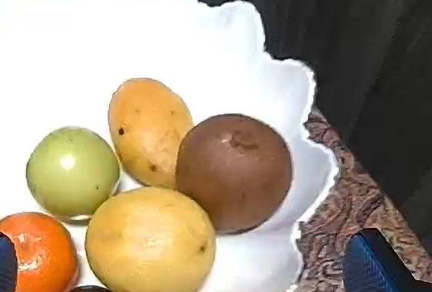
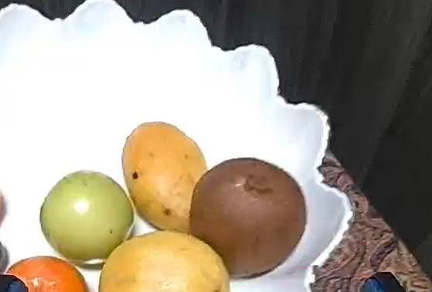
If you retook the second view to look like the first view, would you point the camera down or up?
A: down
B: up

A

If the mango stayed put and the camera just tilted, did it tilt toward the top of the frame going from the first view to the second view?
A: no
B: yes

B

